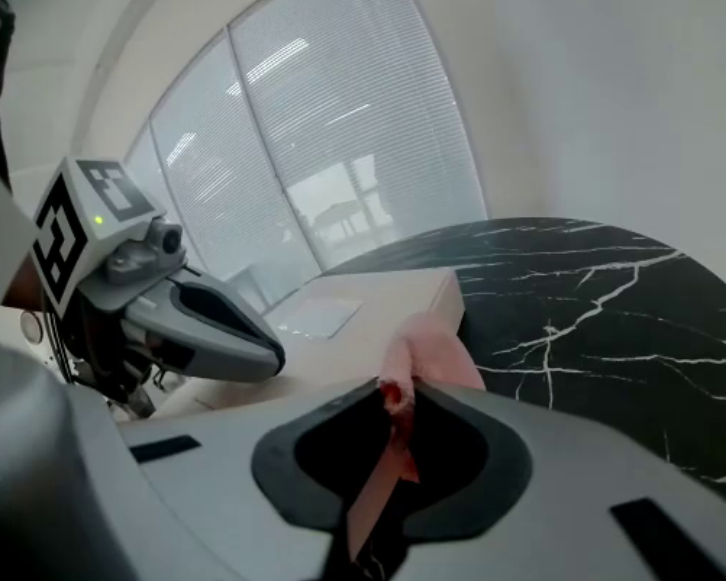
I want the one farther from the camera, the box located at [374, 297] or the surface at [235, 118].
Farther: the surface at [235, 118]
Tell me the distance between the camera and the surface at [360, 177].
The surface at [360, 177] sits about 1114 mm away.
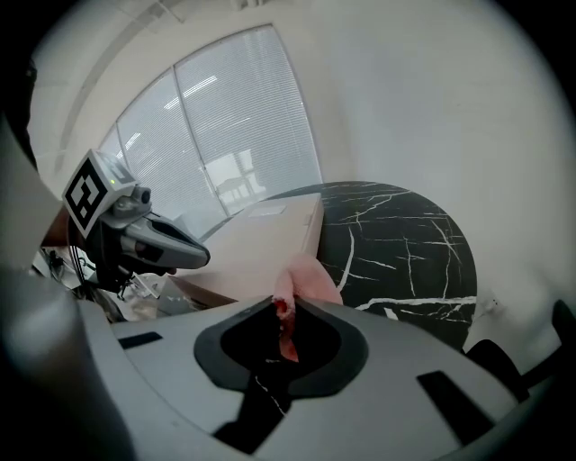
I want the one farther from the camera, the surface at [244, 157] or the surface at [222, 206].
Farther: the surface at [222, 206]
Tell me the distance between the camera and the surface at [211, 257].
The surface at [211, 257] sits about 211 mm away.
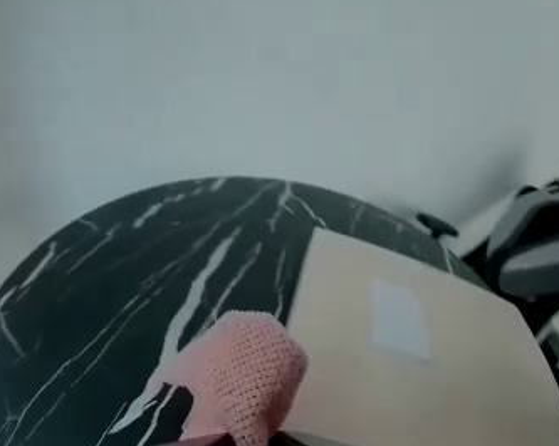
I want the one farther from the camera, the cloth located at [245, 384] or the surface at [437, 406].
Farther: the surface at [437, 406]
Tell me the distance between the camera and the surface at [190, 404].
The surface at [190, 404] sits about 155 mm away.
